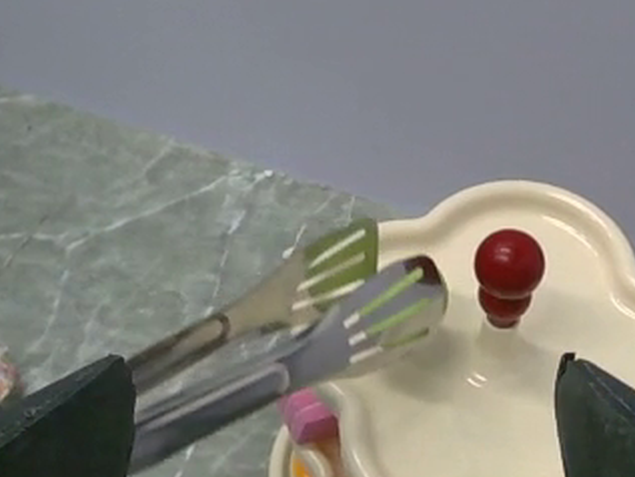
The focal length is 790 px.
lens-to-pixel (69, 99) distance (millimeters) = 831
real distance pixel (459, 167) to pixel (137, 237) (millimeters) = 297
pixel (459, 167) depth (millimeters) = 701
